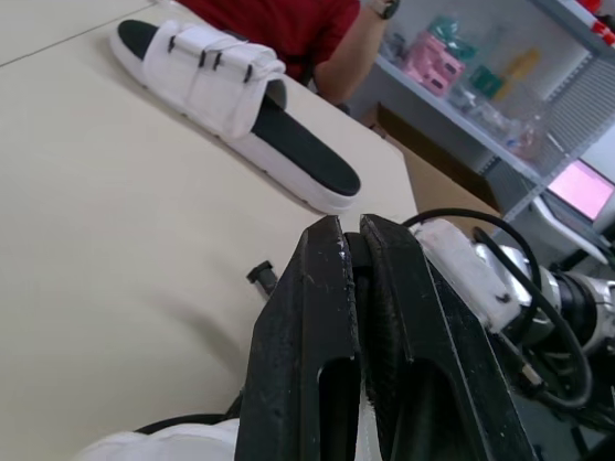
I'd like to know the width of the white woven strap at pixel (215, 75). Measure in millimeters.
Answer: 101
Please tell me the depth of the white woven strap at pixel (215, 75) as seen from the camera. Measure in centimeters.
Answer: 35.5
